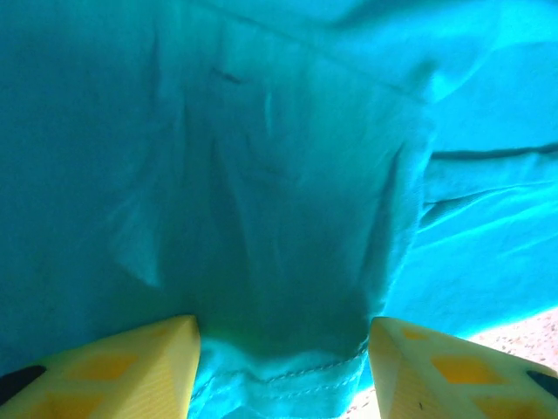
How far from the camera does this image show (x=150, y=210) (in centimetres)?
8.9

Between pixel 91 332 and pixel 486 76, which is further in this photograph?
pixel 486 76

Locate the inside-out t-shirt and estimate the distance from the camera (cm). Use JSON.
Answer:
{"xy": [287, 202], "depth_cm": 10.0}

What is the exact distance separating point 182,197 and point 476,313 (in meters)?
0.139

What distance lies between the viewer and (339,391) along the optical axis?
0.120m

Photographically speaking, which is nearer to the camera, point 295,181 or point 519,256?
point 295,181

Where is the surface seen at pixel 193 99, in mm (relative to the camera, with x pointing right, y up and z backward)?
(-22, 28, -86)

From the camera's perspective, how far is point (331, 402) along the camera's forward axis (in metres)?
0.120

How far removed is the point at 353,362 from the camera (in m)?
0.117

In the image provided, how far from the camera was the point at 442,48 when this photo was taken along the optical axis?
10.8cm

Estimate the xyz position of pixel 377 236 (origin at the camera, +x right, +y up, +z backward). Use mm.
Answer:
(33, -9, -112)

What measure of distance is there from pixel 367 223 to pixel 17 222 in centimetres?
9.5

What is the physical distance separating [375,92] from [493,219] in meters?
0.083

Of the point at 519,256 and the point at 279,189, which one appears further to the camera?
the point at 519,256

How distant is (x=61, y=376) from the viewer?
62mm

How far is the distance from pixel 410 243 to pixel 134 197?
90 mm

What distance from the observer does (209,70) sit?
85 mm

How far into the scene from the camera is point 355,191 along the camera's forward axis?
0.107 m
